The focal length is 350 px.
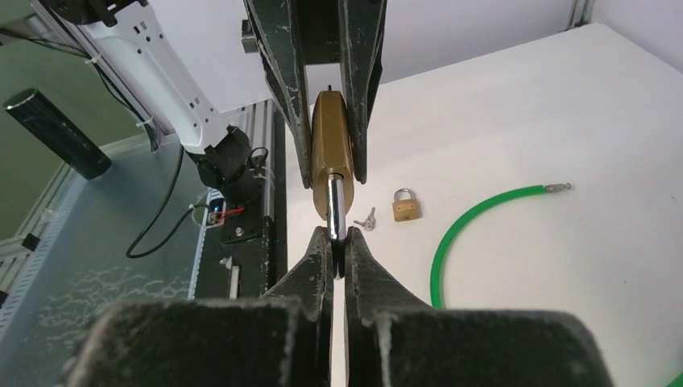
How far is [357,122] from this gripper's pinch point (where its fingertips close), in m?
0.05

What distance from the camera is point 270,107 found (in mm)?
818

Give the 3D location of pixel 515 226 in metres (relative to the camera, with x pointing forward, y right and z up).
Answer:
(0.472, 0.233, -0.045)

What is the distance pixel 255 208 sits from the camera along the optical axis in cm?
60.3

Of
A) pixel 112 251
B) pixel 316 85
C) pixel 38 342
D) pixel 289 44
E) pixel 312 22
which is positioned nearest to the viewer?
pixel 289 44

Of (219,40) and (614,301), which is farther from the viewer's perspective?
(219,40)

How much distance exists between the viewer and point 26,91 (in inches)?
27.69

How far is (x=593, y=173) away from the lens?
49.5 cm

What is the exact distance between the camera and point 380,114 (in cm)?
70.3

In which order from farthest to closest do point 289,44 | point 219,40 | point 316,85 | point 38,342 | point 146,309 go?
point 316,85, point 219,40, point 38,342, point 289,44, point 146,309

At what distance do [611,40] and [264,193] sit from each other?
737 mm

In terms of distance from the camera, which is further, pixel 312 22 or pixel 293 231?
pixel 293 231

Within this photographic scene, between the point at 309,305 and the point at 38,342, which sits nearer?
the point at 309,305

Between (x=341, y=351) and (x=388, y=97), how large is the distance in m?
0.70

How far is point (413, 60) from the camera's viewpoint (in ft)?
2.66

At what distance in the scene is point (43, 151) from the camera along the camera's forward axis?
0.96 metres

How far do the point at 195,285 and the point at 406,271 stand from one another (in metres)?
0.32

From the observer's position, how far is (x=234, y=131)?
0.54m

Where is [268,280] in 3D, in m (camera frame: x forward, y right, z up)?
(0.510, -0.111, -0.128)

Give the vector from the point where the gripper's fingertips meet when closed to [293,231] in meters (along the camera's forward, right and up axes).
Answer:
(0.412, -0.080, -0.045)

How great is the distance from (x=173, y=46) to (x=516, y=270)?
758 mm

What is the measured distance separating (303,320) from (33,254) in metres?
0.90

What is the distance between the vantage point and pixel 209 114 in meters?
0.49

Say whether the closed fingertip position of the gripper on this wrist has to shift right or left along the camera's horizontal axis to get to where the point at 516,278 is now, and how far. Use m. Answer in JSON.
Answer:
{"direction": "right", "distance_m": 0.214}

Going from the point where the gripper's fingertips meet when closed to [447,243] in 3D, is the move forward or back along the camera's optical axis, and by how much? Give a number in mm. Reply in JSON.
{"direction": "forward", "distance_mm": 324}

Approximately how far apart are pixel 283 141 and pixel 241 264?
298 mm

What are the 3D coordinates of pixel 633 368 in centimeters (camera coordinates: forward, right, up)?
(34.0, 28.6, -17.3)
